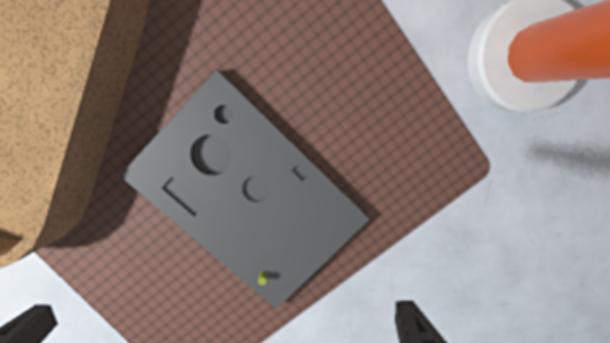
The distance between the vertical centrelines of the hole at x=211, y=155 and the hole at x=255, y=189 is 4.5 centimetres.
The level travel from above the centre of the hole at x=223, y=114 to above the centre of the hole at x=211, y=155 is 3.4 centimetres.
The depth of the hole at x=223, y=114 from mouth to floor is 0.8 centimetres.
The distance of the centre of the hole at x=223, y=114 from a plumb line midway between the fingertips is 6.1 centimetres.
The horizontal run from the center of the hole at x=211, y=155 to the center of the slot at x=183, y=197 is 4.2 centimetres.
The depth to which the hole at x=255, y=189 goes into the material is 0.4 centimetres.
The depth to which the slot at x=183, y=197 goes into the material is 0.4 centimetres.
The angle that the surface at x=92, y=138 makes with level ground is 90 deg.
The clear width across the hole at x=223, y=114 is 1.5 centimetres.
